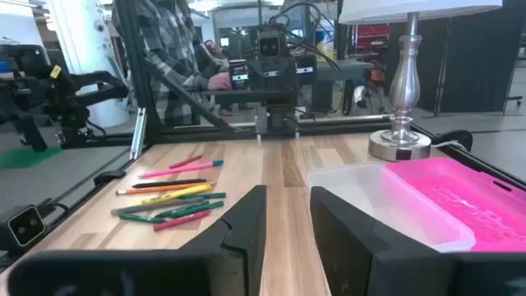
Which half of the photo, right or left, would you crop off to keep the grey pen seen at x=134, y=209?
Right.
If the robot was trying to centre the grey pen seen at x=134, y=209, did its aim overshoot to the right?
Yes.
